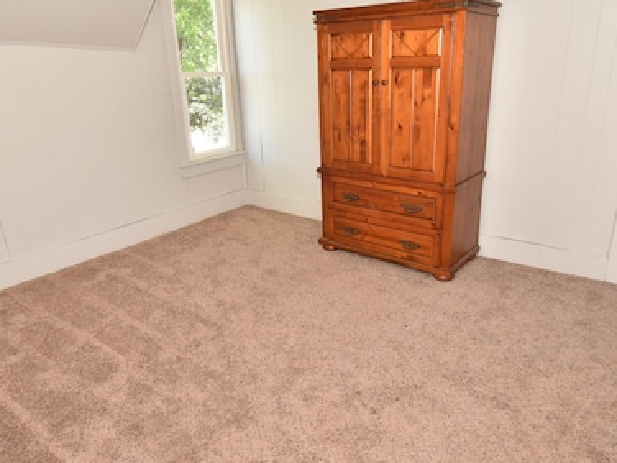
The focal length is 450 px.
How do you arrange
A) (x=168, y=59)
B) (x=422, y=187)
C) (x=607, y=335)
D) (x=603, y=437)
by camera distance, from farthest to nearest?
1. (x=168, y=59)
2. (x=422, y=187)
3. (x=607, y=335)
4. (x=603, y=437)

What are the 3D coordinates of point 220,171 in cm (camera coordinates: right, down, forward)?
(-84, -59, 435)

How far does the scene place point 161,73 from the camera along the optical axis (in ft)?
12.1

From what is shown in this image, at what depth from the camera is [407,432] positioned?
69.1 inches

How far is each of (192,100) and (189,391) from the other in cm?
281

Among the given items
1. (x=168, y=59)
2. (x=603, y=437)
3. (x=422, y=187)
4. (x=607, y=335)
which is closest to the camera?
(x=603, y=437)

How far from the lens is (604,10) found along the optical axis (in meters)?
2.45

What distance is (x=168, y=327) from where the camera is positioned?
253cm

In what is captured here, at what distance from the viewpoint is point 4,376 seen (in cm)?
220

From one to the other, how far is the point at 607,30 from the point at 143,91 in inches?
127

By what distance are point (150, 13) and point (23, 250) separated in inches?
78.0

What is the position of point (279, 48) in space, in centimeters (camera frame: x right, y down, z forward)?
(-25, -162, 391)

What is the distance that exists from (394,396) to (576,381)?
2.70 ft

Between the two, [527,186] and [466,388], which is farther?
[527,186]

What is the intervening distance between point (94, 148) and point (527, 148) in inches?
122

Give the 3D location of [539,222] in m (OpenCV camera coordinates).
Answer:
(1.57, -0.07, 2.98)

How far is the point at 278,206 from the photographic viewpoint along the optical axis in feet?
14.6

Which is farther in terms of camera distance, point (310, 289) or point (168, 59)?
point (168, 59)

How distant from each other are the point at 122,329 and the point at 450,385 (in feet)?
5.73

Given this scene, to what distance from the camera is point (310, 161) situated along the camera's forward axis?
4056mm

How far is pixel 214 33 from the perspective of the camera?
411 cm

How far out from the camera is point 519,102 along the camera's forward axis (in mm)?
2859

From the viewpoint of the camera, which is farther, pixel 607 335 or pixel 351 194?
pixel 351 194
